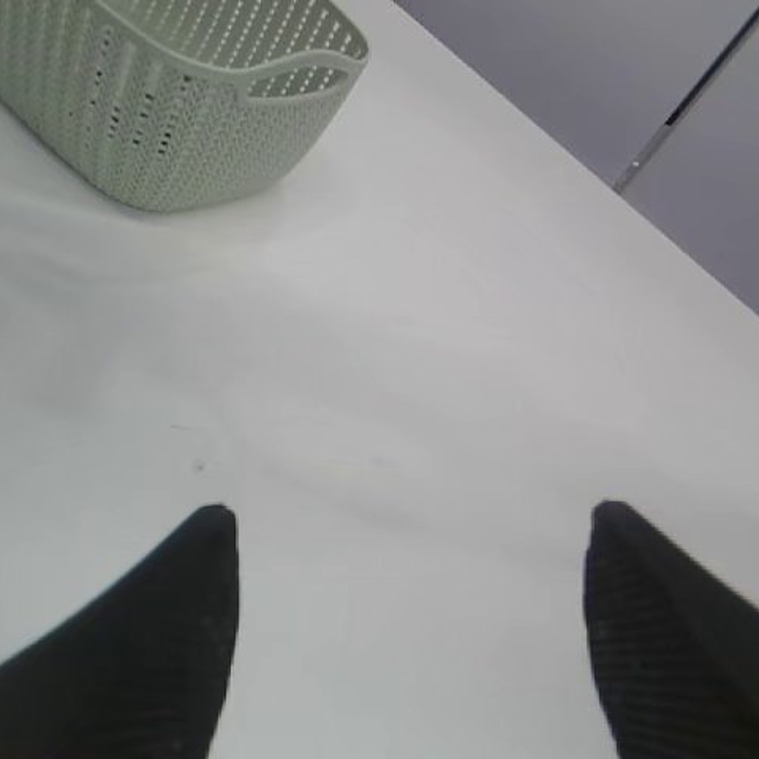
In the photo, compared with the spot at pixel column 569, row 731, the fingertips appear higher.
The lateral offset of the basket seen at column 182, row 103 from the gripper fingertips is 9.4 cm left.
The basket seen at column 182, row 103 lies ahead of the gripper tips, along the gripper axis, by 23.7 cm.
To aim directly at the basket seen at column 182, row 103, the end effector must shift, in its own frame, up.
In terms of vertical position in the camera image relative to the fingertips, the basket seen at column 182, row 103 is further up.
